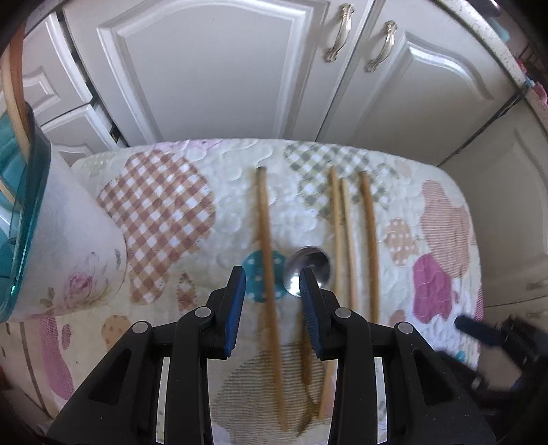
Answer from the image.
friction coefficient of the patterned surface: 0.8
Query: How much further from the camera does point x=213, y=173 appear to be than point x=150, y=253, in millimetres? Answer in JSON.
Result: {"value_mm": 28}
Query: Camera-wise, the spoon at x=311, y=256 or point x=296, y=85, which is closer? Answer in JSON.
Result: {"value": "spoon at x=311, y=256"}
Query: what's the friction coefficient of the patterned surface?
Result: the patterned surface has a friction coefficient of 0.8.
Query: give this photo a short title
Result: utensils on a patterned surface
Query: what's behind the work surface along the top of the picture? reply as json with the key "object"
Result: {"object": "white cabinet doors"}
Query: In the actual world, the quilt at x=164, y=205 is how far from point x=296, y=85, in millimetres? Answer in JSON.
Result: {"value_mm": 285}
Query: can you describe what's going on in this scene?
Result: a few thin wooden sticks and some dark-bowled spoons are laid out on a surface with a colourful patchwork pattern. black gripper fingers reach in from the bottom, and a pale container with a teal rim stands on the left. white cabinets with metal handles are in the background.
